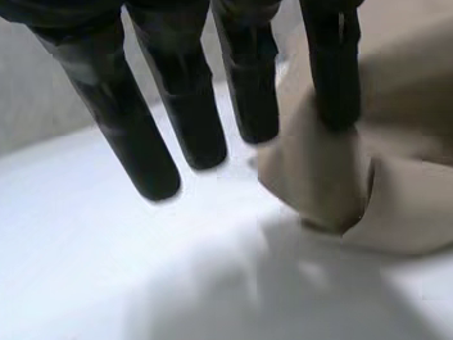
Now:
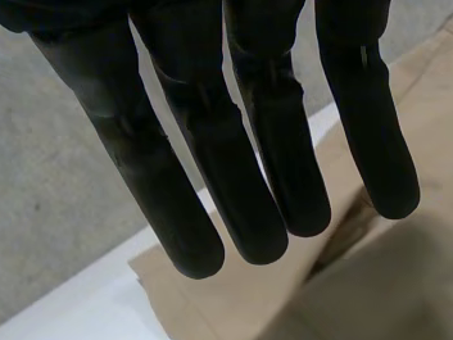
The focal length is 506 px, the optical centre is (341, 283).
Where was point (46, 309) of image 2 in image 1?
[95, 137]
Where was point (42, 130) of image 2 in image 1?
out of view
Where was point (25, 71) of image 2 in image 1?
out of view
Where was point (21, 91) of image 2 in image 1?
out of view
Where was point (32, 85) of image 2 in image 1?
out of view
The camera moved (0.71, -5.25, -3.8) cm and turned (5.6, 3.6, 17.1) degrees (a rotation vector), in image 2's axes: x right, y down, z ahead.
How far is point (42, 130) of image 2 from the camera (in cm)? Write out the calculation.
Same point in image 1: out of view, so can't triangulate
Depth by eye ≈ 64.5 cm
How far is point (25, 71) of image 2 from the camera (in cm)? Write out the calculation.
Same point in image 1: out of view, so can't triangulate
Depth by eye ≈ 62.1 cm
